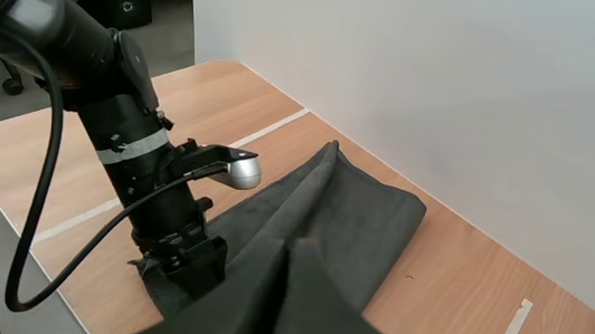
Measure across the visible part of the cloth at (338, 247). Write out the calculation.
Actual span ≈ 19.8 cm
Edges: (259, 193), (383, 278)
Apparent span = sqrt((383 - 259)^2 + (278 - 193)^2) = 150 px
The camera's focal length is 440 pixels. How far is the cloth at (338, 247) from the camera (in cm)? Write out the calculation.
Distance = focal length * actual span / apparent span = 440 * 19.8 / 150 = 58.1 cm
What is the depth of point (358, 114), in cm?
69.4
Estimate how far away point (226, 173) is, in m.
0.385
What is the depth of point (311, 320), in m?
0.070
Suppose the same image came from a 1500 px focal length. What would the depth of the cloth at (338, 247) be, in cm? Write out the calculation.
Distance = focal length * actual span / apparent span = 1500 * 19.8 / 150 = 198.0 cm
